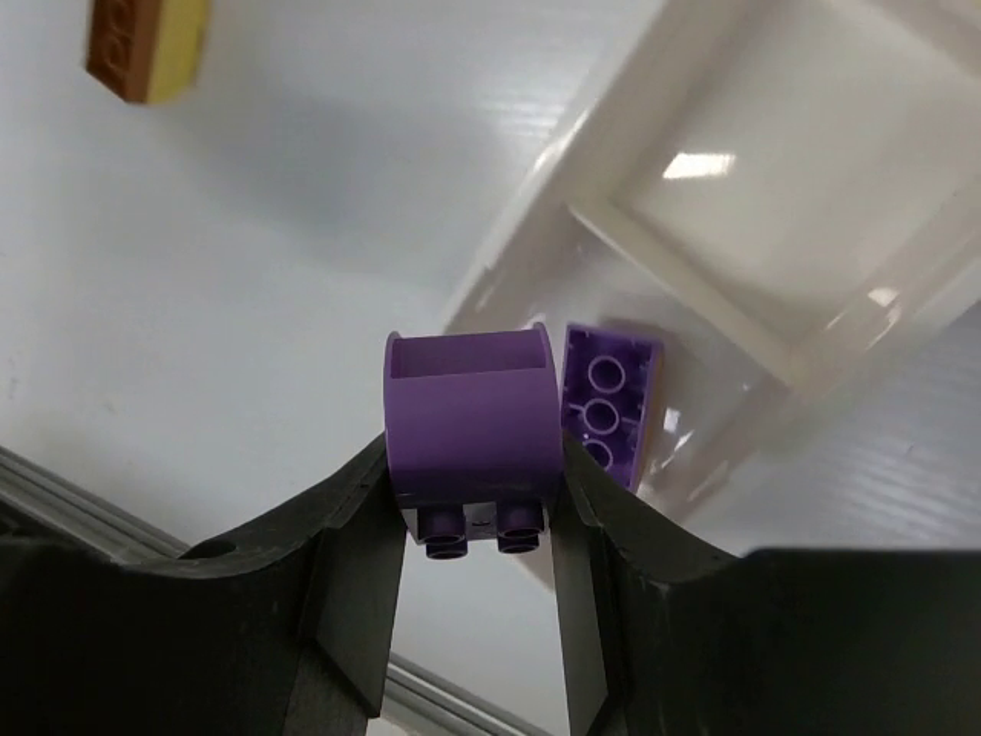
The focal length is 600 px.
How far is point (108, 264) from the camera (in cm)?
35.7
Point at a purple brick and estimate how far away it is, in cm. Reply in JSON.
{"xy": [610, 367], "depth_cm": 20.5}
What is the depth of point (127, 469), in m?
0.41
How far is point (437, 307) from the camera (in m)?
0.26
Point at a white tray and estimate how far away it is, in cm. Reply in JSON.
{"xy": [757, 190], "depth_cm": 18.6}
